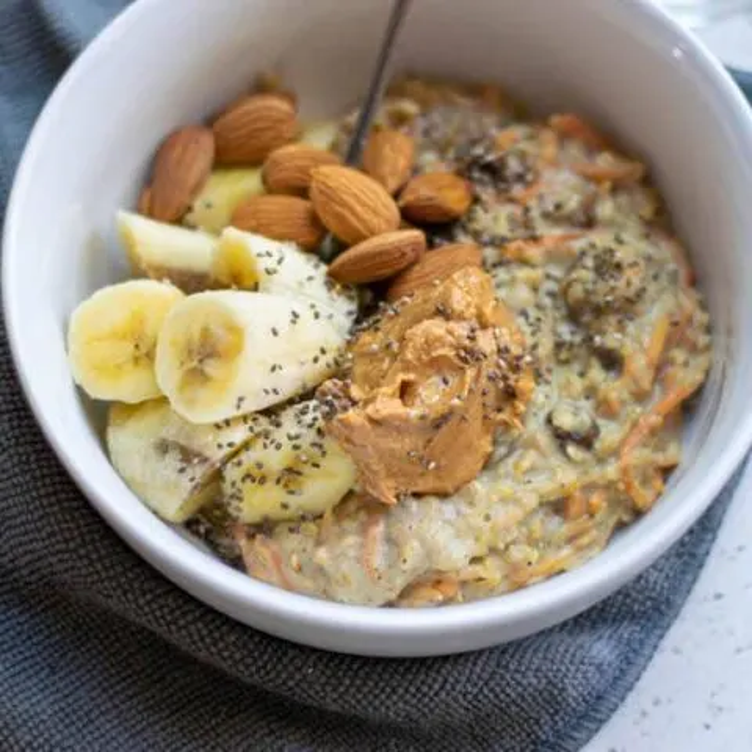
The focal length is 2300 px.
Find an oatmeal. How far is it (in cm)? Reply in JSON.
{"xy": [398, 345], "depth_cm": 47.7}
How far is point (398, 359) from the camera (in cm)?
47.2
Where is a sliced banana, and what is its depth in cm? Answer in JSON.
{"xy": [242, 353], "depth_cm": 47.4}
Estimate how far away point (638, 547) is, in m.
0.456
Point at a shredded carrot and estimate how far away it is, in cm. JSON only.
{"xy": [643, 434], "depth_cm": 49.2}
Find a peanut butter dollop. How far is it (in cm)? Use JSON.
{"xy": [433, 389], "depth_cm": 47.0}
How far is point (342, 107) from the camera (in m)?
0.562
